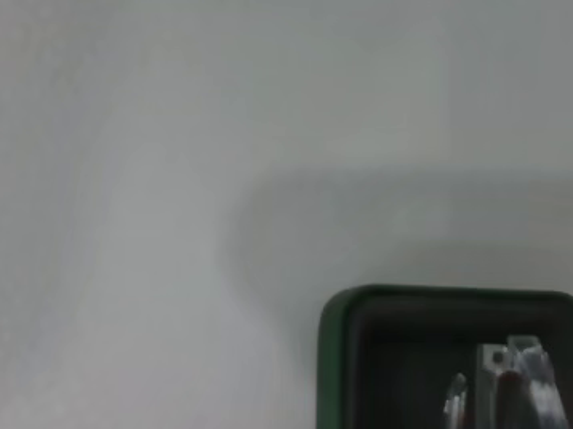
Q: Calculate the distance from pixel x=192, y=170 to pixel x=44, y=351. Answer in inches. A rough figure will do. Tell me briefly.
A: 2 inches
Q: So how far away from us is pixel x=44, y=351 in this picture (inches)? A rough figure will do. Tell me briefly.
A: It's roughly 8 inches from the lens.
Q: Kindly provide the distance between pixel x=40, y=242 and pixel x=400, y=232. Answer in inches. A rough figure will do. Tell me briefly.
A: ~3 inches
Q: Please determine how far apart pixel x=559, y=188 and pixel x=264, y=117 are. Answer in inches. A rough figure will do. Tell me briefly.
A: I get 3 inches.
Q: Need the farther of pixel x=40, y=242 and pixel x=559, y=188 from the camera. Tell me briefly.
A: Pixel x=559, y=188 is the farther one.
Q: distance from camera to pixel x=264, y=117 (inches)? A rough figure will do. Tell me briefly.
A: Estimated at 9 inches.
